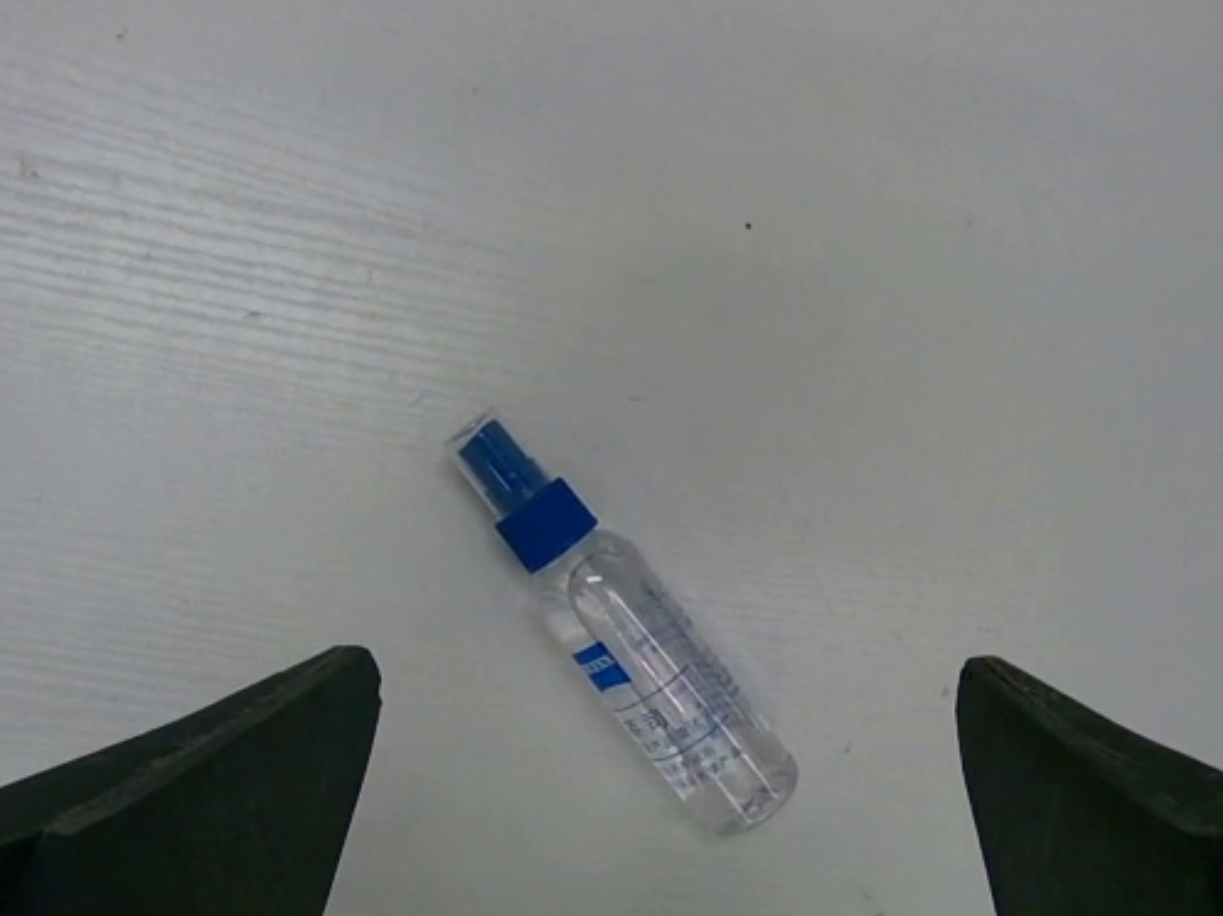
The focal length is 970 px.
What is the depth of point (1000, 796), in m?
0.129
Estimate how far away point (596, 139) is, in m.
0.273
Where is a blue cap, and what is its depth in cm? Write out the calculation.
Position in the image: (545, 515)
Opposite edges: (468, 428), (567, 551)
Span in pixels = sqrt((567 - 468)**2 + (551 - 428)**2) = 158 px
Real span ~ 4.0 cm
Depth = focal length * real span / span in pixels = 970 * 4.0 / 158 = 24.6 cm
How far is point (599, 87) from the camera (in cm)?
27.3
